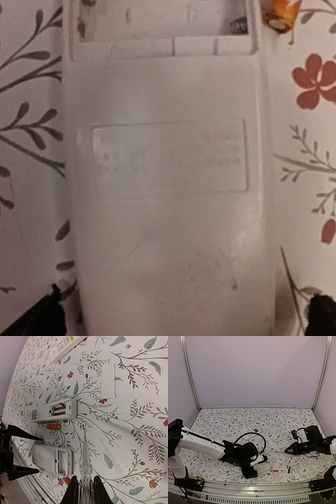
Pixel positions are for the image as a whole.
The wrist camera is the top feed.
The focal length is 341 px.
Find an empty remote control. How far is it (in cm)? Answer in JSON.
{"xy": [168, 207], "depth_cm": 8.1}
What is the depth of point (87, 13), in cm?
9.7
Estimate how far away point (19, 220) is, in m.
0.10
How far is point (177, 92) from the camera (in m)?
0.08
